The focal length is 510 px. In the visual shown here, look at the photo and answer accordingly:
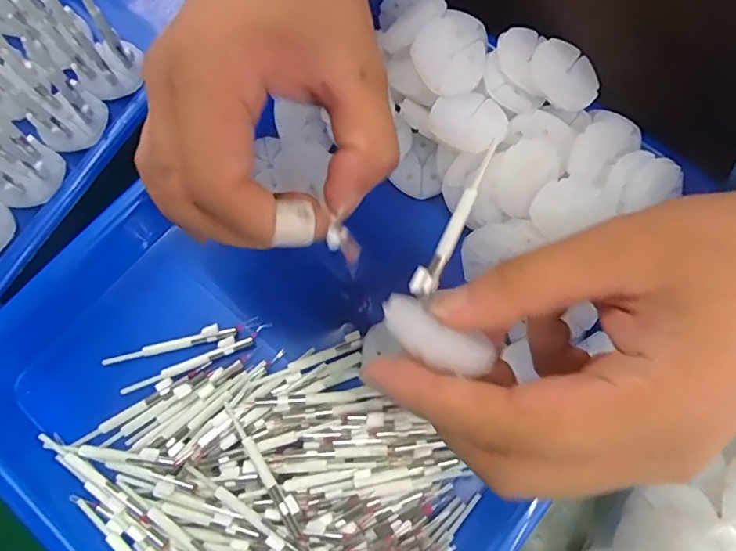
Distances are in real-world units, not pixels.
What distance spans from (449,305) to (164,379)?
16.0 cm

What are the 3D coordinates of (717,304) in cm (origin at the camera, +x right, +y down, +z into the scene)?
(9.3, 0.8, 13.5)

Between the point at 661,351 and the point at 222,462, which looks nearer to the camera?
the point at 661,351

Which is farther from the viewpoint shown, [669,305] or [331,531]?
[331,531]

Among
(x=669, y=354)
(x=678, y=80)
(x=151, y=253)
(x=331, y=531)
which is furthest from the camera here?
(x=151, y=253)

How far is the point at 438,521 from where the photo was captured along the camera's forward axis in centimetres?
23.0

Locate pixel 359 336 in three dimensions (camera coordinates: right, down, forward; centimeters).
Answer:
(-0.4, 3.1, 25.5)

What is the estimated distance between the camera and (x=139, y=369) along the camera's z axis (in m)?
0.254

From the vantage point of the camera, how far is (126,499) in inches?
8.90

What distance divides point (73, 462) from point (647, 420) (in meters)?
0.237

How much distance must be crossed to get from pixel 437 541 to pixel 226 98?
0.661ft

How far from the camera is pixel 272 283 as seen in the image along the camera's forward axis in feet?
0.880

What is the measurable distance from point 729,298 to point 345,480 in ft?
0.531

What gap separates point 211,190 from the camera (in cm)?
16.5

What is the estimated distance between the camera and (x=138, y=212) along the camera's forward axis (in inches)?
10.30

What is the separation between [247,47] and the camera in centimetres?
16.1

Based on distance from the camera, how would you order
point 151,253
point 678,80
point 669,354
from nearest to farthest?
point 669,354
point 678,80
point 151,253

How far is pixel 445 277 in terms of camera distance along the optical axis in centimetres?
26.3

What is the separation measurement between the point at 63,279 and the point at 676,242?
10.37 inches

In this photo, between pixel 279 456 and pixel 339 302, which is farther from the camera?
pixel 339 302

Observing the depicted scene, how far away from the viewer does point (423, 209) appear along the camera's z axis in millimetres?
275

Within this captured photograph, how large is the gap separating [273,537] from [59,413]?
12.5 cm

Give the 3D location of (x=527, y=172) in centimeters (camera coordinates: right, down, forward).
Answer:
(7.7, -4.9, 24.3)
